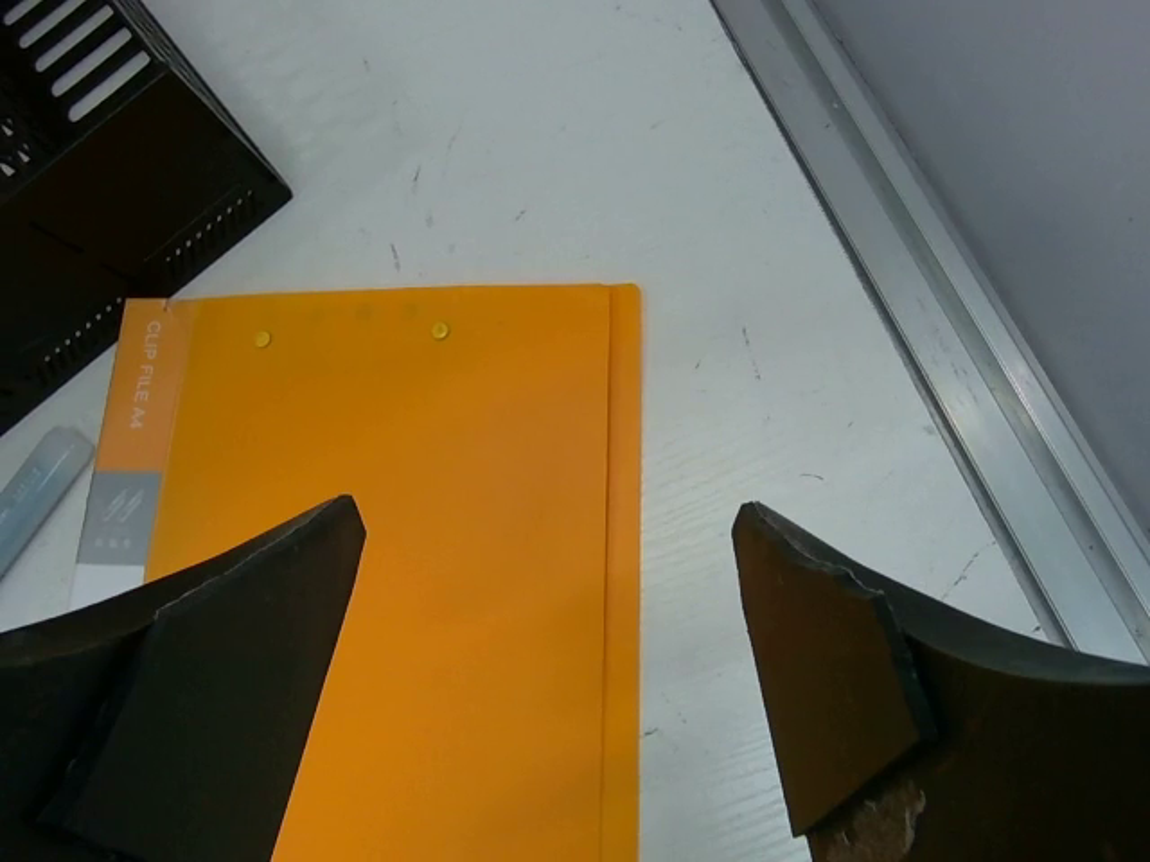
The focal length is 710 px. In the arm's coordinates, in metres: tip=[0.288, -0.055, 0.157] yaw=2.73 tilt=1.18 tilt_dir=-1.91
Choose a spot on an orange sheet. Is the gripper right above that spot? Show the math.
Orange sheet: pixel (473, 412)
Going straight down, the gripper lands at: (624, 580)
Offset right in the picture ~ -0.064 m
Offset up in the picture ~ 0.072 m
Picture right, in the arm's axes = (cos(yaw), sin(yaw)) = (cos(2.73), sin(2.73)) = (-0.916, 0.400)
Picture up, in the arm's axes = (-sin(yaw), cos(yaw)) = (-0.400, -0.916)
Move = offset right * picture right + offset up * picture up = -0.064 * (-0.916, 0.400) + 0.072 * (-0.400, -0.916) = (0.030, -0.092) m
New position = tip + move = (0.288, -0.055) + (0.030, -0.092) = (0.318, -0.147) m
Distance to move = sqrt(0.030**2 + (-0.092)**2) = 0.097 m
Lined up (within 0.02 m)? 0.097 >= 0.02, so no
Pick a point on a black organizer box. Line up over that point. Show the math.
Black organizer box: pixel (133, 180)
Going straight down, the gripper lands at: (624, 580)
Offset right in the picture ~ -0.199 m
Offset up in the picture ~ 0.163 m
Picture right, in the arm's axes = (cos(yaw), sin(yaw)) = (cos(2.73), sin(2.73)) = (-0.916, 0.400)
Picture up, in the arm's axes = (-sin(yaw), cos(yaw)) = (-0.400, -0.916)
Move = offset right * picture right + offset up * picture up = -0.199 * (-0.916, 0.400) + 0.163 * (-0.400, -0.916) = (0.117, -0.229) m
New position = tip + move = (0.288, -0.055) + (0.117, -0.229) = (0.405, -0.284) m
Distance to move = sqrt(0.117**2 + (-0.229)**2) = 0.257 m
Lined up to begin with (within 0.02 m)? 0.257 >= 0.02, so no
